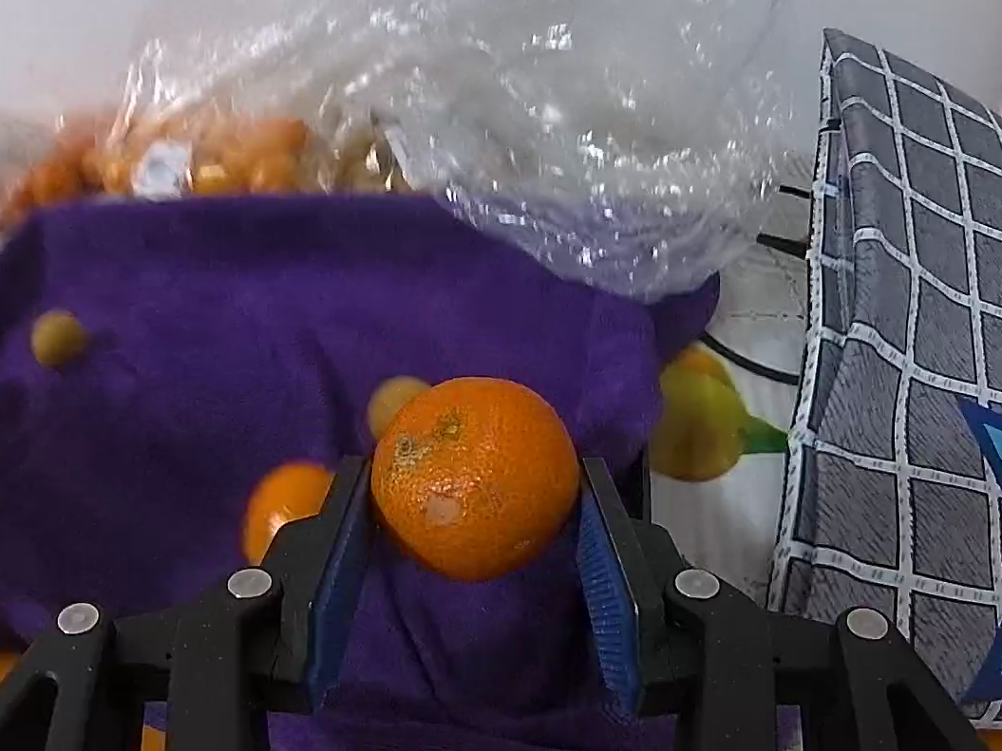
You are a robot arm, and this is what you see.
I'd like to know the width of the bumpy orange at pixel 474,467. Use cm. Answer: Approximately 3.9 cm
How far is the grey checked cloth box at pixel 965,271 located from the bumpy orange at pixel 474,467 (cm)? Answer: Approximately 23.0 cm
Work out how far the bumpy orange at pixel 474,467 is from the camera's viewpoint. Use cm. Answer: Approximately 10.1 cm
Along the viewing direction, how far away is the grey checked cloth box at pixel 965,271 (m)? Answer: Approximately 0.183 m
